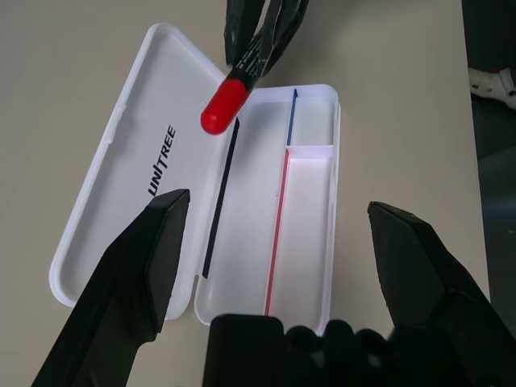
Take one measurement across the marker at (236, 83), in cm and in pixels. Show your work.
Physical size ~ 1.6 cm
Edge pixels: (226, 77), (249, 92)
Size in the image = sqrt((249 - 226)**2 + (92 - 77)**2) = 27 px
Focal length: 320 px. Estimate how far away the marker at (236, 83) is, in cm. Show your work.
Distance = focal length * physical size / size in the image = 320 * 1.6 / 27 = 19.0 cm
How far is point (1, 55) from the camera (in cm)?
43.7
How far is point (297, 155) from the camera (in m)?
0.243
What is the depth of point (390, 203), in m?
0.219
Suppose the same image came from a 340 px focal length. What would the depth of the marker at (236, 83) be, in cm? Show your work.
Distance = focal length * physical size / size in the image = 340 * 1.6 / 27 = 20.1 cm
